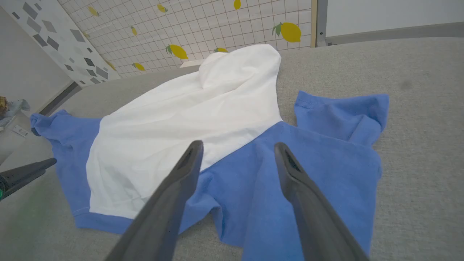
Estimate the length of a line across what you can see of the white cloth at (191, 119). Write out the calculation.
Actual span ≈ 34.5 cm
Opposite edges: (90, 186), (280, 61)
Apparent span = √((280 - 90)² + (186 - 61)²) = 227 px
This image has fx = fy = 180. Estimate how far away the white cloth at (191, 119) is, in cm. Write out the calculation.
Depth = focal length × actual span / apparent span = 180 × 34.5 / 227 = 27.4 cm
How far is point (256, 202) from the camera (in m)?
0.147
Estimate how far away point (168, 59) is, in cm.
105.3
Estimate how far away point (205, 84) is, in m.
0.302
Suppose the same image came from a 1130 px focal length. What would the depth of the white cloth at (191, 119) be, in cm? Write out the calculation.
Depth = focal length × actual span / apparent span = 1130 × 34.5 / 227 = 171.7 cm
